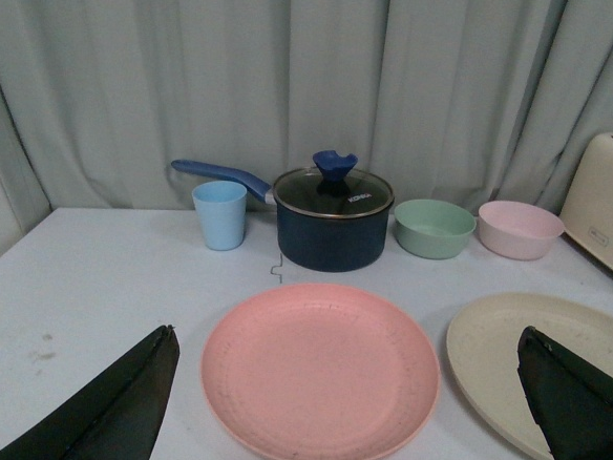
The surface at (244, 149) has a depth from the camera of 64.1 cm.
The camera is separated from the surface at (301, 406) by 38.6 cm.
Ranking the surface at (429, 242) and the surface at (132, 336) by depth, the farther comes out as the surface at (429, 242).
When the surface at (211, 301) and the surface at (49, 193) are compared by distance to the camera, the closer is the surface at (211, 301).
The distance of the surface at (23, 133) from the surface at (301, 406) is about 57.4 cm.
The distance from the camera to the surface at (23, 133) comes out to 62.3 cm.
